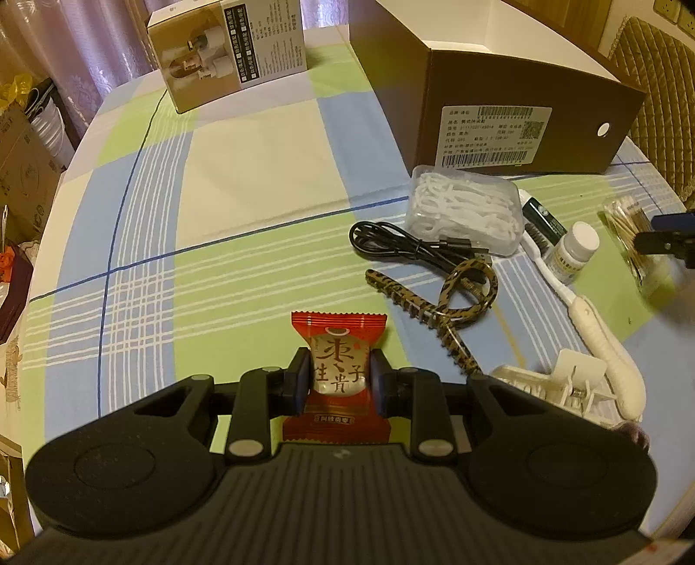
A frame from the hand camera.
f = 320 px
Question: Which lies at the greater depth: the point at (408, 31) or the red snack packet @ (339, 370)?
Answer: the point at (408, 31)

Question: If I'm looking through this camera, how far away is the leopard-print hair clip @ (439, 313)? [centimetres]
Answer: 17.7 cm

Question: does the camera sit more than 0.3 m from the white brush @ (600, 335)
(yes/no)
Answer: no

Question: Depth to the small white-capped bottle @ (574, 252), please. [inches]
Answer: 7.0 in

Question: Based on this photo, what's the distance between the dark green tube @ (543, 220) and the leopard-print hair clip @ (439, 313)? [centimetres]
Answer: 13.6 cm

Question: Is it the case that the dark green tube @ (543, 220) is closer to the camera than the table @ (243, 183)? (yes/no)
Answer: yes

